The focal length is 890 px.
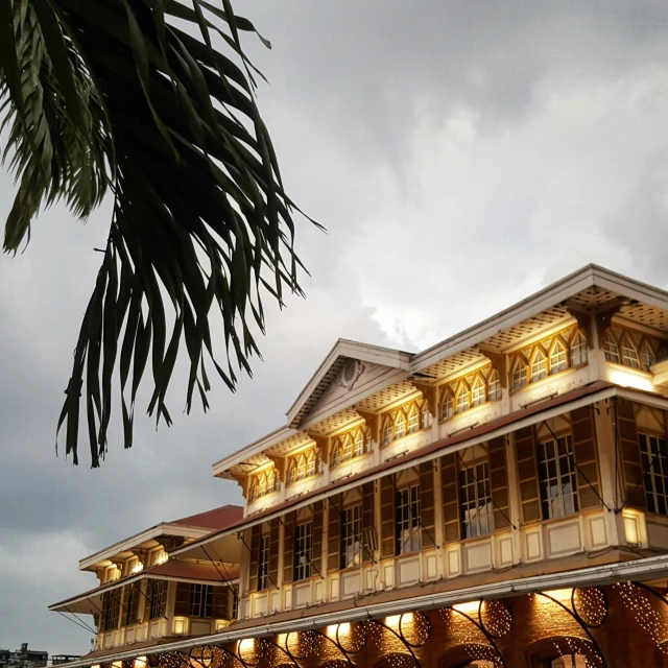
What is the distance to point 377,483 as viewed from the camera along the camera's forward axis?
18.5m

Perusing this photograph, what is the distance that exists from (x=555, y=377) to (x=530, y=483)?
179 cm

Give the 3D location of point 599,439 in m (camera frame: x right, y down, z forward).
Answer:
(4.00, 1.60, 13.40)

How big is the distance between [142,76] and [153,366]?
104 cm

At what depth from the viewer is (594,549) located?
12.9 metres

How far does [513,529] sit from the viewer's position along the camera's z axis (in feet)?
47.5

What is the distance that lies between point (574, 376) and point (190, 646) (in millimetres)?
11928

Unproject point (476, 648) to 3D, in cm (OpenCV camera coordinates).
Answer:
(232, 513, 1450)

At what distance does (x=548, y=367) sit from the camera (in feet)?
48.9

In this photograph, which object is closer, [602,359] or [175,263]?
[175,263]

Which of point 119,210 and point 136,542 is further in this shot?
point 136,542

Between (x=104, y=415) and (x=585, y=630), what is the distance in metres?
10.8

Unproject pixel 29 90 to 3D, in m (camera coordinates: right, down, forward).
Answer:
(-1.11, -0.89, 3.23)

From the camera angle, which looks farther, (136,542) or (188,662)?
(136,542)

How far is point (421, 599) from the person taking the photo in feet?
45.7

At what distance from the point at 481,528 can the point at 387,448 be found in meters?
3.71

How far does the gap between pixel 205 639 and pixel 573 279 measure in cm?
1227

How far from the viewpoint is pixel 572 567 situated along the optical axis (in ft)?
41.9

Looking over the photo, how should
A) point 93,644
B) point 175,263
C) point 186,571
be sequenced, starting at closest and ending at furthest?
point 175,263, point 186,571, point 93,644

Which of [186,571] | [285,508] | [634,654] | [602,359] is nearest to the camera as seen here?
[634,654]

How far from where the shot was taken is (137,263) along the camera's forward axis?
3.24 meters

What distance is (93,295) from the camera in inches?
126

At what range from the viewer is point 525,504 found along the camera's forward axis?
14.4m
